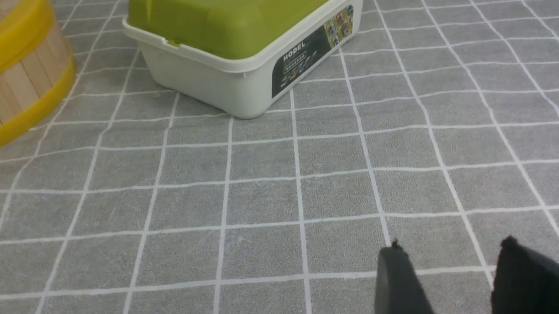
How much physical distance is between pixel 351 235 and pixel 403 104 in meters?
0.137

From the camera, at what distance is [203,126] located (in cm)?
36.0

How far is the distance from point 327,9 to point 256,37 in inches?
3.29

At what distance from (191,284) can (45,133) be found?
8.38 inches

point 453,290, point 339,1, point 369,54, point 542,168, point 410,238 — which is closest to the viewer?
point 453,290

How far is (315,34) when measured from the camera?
0.374 metres

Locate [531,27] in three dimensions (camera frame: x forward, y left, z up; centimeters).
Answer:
(43.3, -23.3, 12.0)

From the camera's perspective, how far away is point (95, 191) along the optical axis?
0.316 metres

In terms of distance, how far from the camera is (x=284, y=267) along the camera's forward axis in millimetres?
253

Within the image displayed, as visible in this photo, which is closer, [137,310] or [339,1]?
[137,310]

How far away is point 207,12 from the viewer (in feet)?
1.007

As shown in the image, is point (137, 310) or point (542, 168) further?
point (542, 168)

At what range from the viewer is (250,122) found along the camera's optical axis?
357 mm

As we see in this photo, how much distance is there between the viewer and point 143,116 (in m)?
0.380

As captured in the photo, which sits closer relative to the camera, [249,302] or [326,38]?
[249,302]

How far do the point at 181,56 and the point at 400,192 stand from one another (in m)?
0.183

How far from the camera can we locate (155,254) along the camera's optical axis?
0.883 ft

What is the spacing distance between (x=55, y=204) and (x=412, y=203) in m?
0.238

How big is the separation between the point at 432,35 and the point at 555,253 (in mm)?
259

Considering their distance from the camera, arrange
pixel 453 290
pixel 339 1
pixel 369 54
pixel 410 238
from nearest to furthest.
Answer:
pixel 453 290, pixel 410 238, pixel 339 1, pixel 369 54

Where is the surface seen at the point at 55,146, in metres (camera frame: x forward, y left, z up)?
(0.364, 0.179, 0.008)

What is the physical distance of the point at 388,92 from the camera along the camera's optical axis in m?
0.373

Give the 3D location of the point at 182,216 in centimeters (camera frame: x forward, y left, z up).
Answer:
(29.0, 6.2, -3.8)
